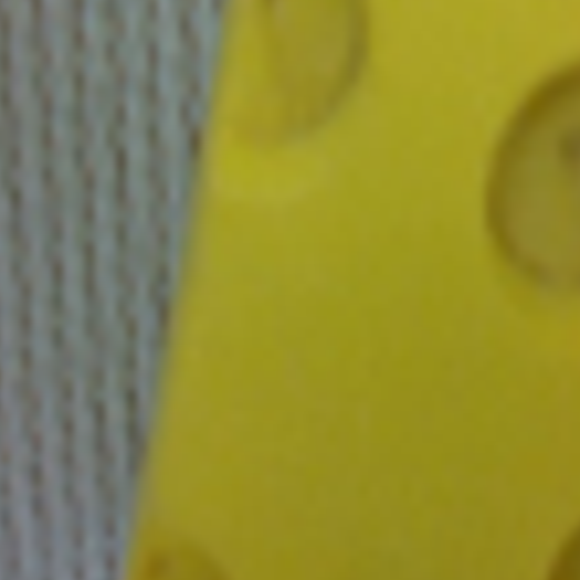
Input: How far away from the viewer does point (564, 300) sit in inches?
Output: 2.2
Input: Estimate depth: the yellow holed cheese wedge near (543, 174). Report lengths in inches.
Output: 2.1
